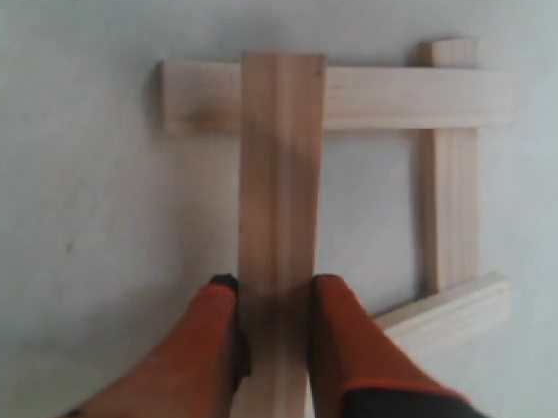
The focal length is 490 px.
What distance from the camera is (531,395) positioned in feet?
0.77

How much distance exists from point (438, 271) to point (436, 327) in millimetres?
20

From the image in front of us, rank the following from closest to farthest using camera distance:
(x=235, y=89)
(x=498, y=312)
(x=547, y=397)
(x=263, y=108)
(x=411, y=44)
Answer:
(x=263, y=108)
(x=235, y=89)
(x=411, y=44)
(x=498, y=312)
(x=547, y=397)

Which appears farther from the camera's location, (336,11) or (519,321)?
(519,321)

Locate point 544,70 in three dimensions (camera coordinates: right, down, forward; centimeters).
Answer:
(9.9, -5.2, 18.2)

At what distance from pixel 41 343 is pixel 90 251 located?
25 millimetres

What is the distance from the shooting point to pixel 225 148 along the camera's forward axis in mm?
131

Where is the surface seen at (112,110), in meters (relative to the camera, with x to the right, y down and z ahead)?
(-0.039, -0.023, 0.116)

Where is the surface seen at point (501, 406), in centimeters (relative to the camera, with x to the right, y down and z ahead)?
(9.8, 8.6, 22.4)

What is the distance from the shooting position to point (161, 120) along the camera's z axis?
0.394 feet

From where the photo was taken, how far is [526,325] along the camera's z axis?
0.712ft

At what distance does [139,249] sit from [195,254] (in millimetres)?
15

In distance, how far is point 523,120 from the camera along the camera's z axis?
7.22 inches

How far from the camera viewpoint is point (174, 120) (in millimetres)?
118

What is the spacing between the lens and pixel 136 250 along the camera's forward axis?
5.03 inches

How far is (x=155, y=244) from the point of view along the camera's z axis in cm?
12.9

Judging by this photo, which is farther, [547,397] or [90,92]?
[547,397]

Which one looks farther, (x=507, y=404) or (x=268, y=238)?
(x=507, y=404)

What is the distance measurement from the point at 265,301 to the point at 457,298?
0.335 ft

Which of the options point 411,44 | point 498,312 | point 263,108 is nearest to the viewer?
point 263,108

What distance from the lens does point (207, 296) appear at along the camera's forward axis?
105 millimetres

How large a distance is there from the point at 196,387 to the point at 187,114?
0.220ft

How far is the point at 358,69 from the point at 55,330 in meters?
0.10
